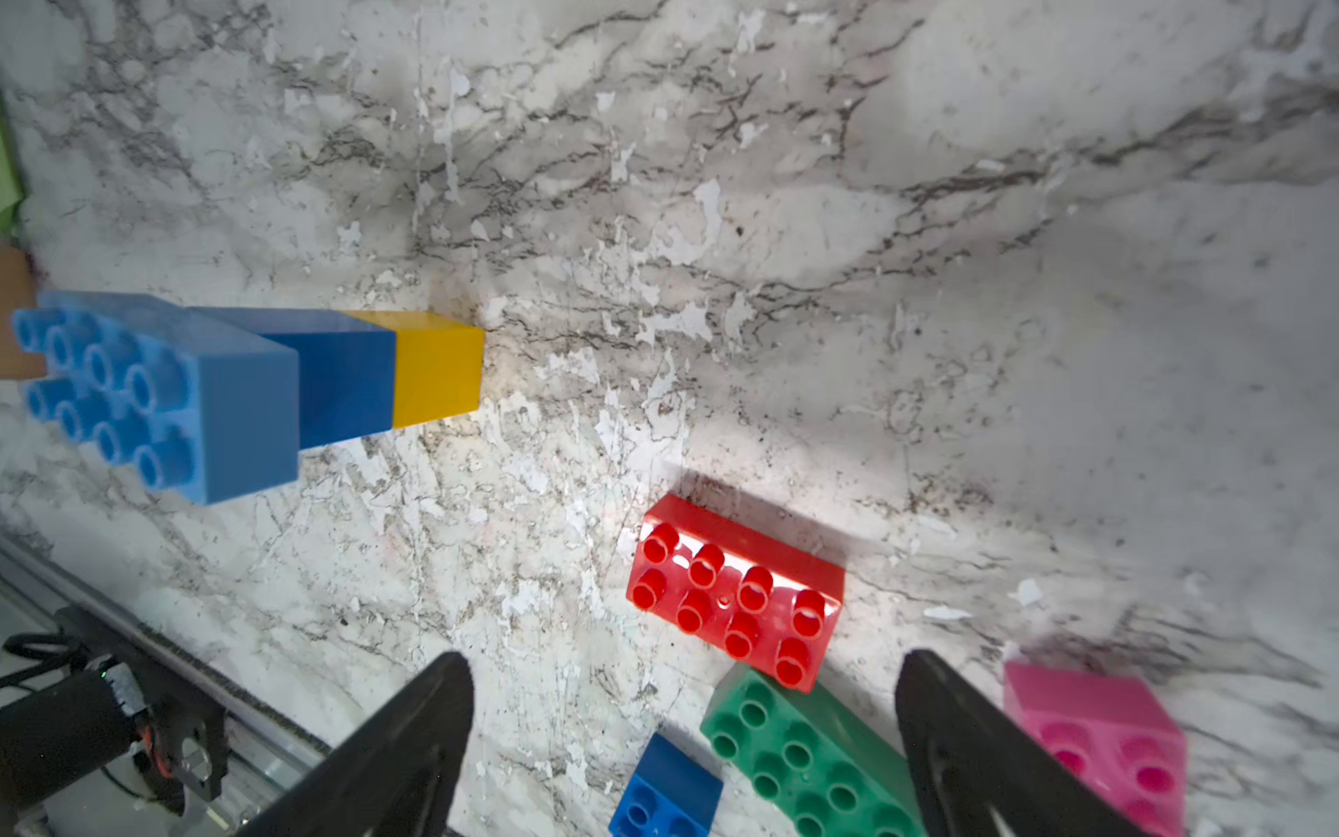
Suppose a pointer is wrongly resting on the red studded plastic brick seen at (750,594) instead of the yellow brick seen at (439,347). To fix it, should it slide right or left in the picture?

left

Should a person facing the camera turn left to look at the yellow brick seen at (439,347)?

no

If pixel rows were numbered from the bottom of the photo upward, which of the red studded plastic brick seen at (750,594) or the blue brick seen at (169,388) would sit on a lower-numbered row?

the red studded plastic brick

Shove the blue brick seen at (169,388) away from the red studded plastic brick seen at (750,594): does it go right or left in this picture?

left

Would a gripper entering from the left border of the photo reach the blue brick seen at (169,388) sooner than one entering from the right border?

yes

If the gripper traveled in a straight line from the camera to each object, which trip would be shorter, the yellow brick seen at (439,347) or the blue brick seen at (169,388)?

the blue brick

